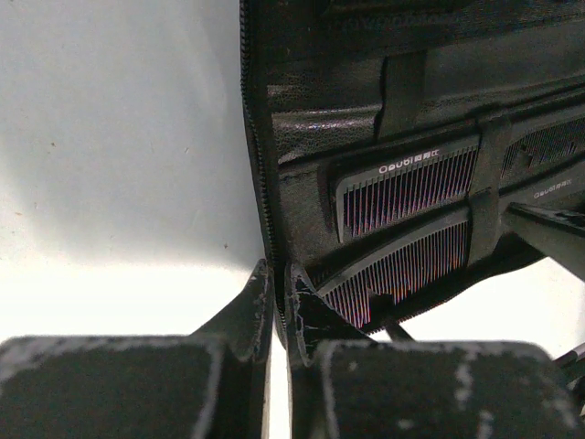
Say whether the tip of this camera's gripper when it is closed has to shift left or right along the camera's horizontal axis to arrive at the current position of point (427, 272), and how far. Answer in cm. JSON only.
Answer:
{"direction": "right", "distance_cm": 6.5}

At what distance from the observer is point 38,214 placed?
109mm

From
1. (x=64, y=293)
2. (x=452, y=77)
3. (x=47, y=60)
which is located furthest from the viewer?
(x=452, y=77)

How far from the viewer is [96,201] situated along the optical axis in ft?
0.38

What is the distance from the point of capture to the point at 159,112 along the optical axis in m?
0.11

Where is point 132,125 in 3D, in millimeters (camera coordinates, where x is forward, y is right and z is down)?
(112, -46, -27)

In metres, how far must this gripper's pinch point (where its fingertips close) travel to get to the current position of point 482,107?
0.10

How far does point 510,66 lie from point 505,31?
15 mm

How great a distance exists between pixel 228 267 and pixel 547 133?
15.6 cm

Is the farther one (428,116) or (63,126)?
(428,116)

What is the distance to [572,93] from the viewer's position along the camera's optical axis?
18.3 centimetres

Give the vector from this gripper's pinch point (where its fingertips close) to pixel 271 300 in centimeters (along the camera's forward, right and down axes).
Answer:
(-4.5, -0.1, 0.2)

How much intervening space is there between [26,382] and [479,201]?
180mm

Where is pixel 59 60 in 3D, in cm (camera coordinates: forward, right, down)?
(9.9, -6.0, -4.1)

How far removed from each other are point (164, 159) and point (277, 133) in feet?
0.12

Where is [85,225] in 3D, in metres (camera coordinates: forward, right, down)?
(0.116, -0.062, 0.002)

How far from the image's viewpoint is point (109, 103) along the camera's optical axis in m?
0.11

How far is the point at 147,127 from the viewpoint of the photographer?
114mm

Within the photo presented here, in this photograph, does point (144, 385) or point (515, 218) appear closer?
point (144, 385)

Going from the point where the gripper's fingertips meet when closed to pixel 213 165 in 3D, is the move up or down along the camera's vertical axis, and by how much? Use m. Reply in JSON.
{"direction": "up", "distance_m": 0.037}

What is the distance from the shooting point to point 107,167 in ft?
0.37

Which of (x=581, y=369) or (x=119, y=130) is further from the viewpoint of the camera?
(x=581, y=369)

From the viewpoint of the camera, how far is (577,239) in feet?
0.42

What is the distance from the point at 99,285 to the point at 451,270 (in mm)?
149

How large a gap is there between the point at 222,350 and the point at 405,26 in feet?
0.41

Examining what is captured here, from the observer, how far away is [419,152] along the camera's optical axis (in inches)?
5.87

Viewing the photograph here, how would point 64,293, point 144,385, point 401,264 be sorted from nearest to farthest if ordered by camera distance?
1. point 144,385
2. point 64,293
3. point 401,264
